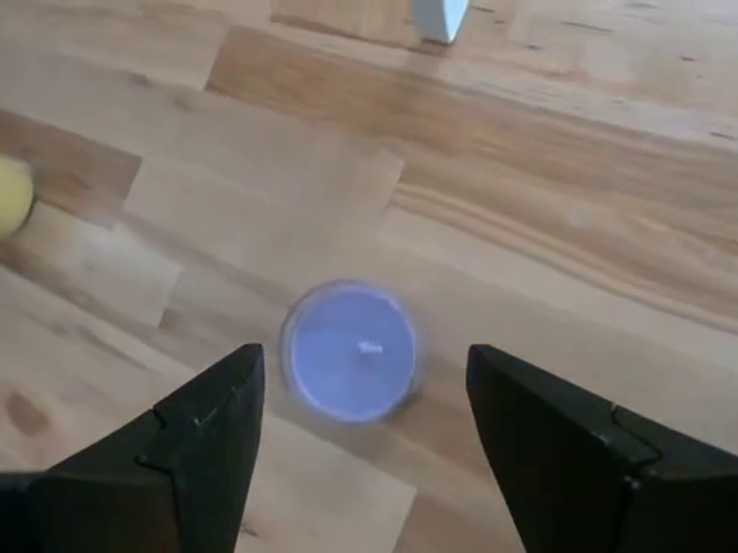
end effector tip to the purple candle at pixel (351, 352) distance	0.073 m
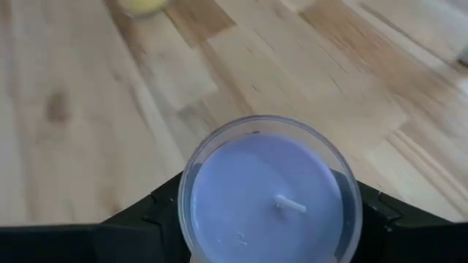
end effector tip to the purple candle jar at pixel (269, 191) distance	0.038 m
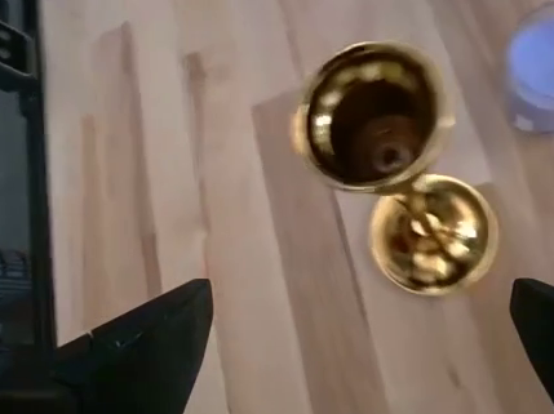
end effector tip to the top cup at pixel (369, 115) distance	0.046 m
